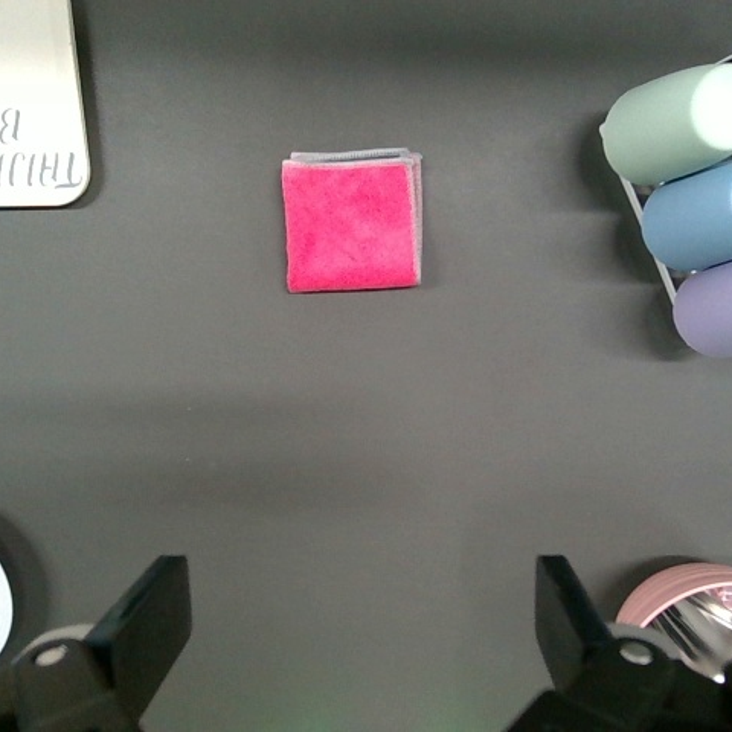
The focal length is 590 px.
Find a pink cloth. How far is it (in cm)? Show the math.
Location: (353, 205)
Edges: (350, 153), (356, 289)
Apparent size = √((356 − 350)² + (289 − 153)²) = 136 px
Physical size ≈ 11.8 cm
Distance = focal length × physical size ÷ apparent size = 590 × 11.8 ÷ 136 = 51.2 cm
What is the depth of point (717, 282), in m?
0.440
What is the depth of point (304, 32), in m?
0.503
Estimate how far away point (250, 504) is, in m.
0.595
